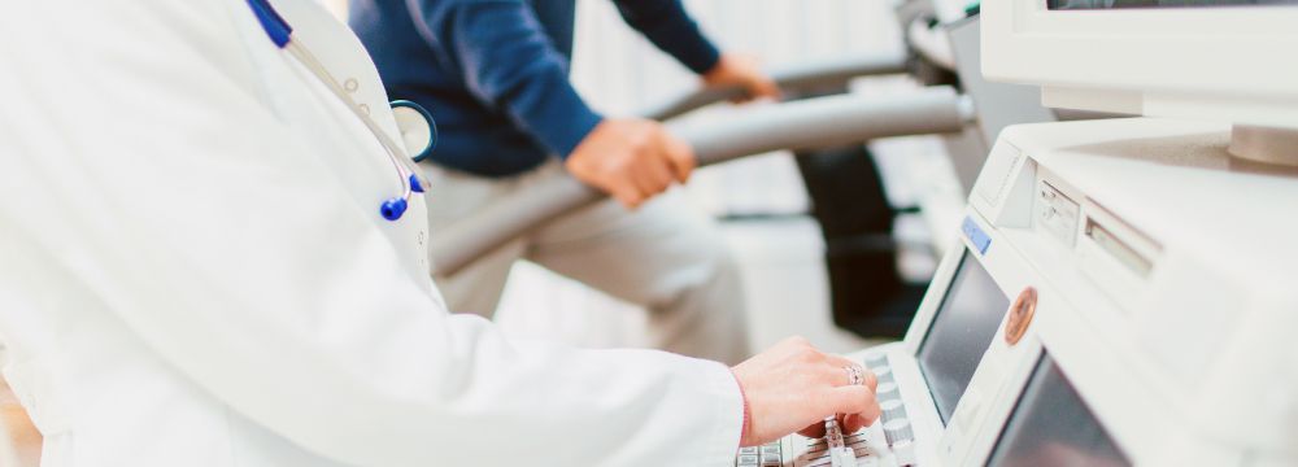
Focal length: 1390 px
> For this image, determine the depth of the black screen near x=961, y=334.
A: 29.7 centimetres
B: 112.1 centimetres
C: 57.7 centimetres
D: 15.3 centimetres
B
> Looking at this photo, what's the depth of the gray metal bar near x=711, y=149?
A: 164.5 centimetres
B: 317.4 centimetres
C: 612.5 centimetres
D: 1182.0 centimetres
A
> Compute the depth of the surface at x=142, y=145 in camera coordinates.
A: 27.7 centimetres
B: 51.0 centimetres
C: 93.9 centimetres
C
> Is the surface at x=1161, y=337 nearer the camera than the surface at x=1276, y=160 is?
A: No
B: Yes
B
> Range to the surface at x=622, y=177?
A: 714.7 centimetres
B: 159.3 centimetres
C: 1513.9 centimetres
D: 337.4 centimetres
B
